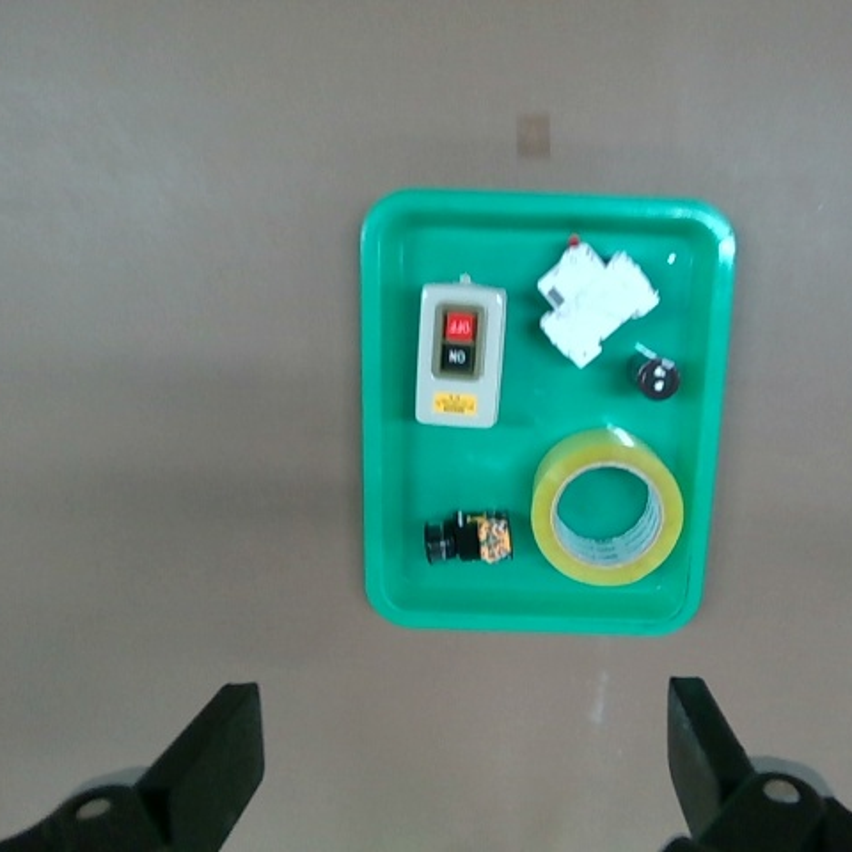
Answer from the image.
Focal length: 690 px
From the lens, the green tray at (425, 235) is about 504 mm away.
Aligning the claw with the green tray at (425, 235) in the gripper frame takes 54 mm to the left and 177 mm up.
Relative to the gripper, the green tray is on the left.
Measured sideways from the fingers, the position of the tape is 90 mm to the right.
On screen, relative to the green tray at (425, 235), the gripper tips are lower.
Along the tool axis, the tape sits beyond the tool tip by 349 mm.
